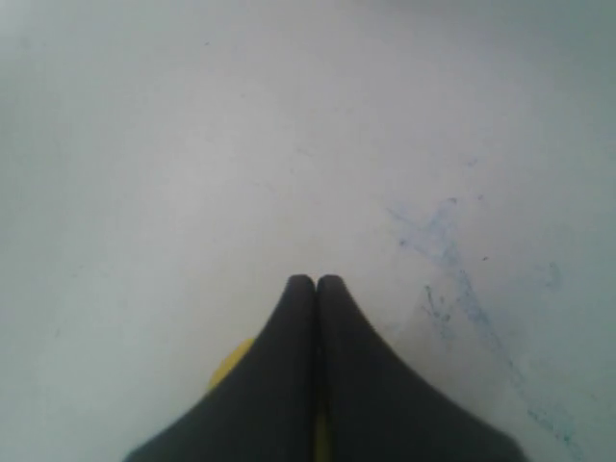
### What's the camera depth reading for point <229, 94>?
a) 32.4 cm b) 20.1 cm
b

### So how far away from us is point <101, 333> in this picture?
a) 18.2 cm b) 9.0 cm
a

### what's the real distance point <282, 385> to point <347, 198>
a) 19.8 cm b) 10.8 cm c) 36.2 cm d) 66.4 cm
b

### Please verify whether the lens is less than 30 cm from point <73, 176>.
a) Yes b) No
a

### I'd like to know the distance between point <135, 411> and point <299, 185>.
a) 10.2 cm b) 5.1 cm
a

